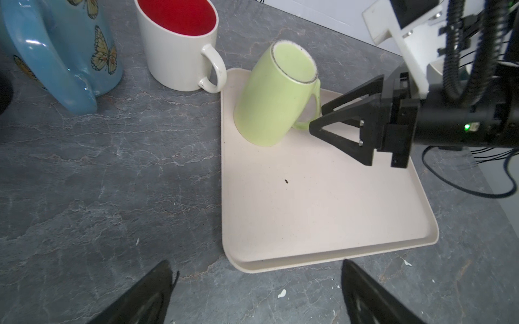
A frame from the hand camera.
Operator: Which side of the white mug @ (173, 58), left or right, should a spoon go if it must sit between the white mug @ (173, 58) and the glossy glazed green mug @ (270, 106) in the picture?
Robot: Right
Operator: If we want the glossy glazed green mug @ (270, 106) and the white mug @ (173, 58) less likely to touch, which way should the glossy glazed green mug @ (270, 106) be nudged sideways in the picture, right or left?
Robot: Right
